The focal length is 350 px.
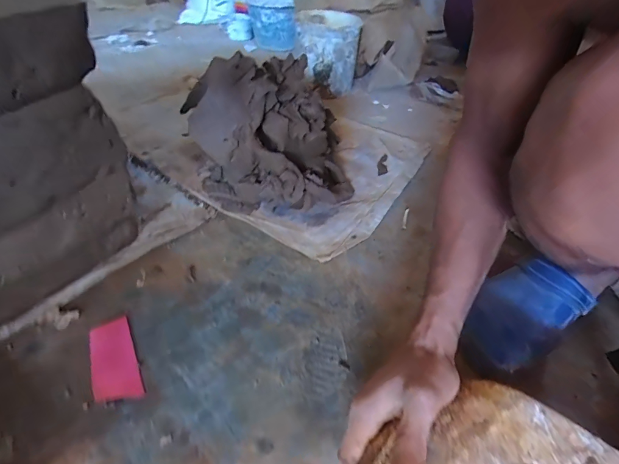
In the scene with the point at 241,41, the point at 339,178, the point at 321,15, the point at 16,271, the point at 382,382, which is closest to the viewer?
the point at 382,382

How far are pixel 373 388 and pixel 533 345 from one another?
219 millimetres

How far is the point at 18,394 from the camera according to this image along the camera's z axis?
0.369m

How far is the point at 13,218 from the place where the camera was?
0.357m

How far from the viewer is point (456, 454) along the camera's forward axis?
0.259 m

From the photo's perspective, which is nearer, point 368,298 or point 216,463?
point 216,463

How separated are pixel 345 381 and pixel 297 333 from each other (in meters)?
0.084

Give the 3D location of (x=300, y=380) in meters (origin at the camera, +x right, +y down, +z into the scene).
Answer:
(-0.011, 0.174, 0.407)

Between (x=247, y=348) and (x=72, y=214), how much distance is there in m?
0.262

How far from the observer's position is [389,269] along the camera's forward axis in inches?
21.15

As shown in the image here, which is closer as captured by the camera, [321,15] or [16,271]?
[16,271]

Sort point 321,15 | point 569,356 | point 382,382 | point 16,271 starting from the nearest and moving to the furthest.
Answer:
point 382,382
point 16,271
point 569,356
point 321,15

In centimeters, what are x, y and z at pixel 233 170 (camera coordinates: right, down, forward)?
(-12.7, -10.2, 58.3)

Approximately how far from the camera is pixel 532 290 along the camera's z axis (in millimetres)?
427

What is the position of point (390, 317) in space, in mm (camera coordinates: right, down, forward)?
(109, 115, 470)

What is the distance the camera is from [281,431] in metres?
0.367

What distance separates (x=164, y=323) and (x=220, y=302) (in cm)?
7.3

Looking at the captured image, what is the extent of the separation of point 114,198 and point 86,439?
0.270 m

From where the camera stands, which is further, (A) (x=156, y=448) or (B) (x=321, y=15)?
(B) (x=321, y=15)

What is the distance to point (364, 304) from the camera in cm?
48.9

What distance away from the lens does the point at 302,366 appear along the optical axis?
419 millimetres

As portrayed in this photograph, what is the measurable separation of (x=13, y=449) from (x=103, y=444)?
0.082 m

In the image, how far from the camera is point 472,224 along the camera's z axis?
0.347 metres
